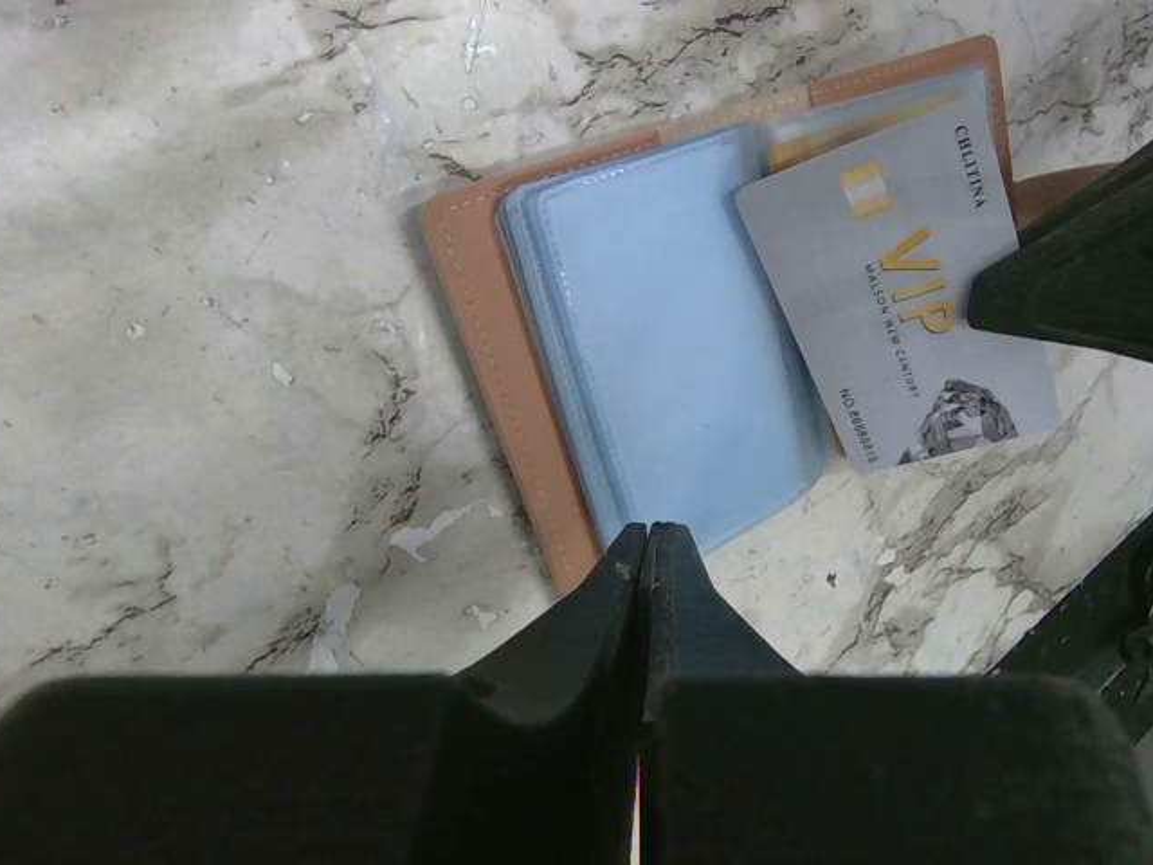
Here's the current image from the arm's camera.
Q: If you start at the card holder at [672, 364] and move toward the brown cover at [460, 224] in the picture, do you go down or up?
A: Up
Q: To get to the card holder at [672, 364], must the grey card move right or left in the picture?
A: Left
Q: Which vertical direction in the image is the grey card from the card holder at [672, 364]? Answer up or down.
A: Up
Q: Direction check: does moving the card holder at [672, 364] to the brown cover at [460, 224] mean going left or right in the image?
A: Left
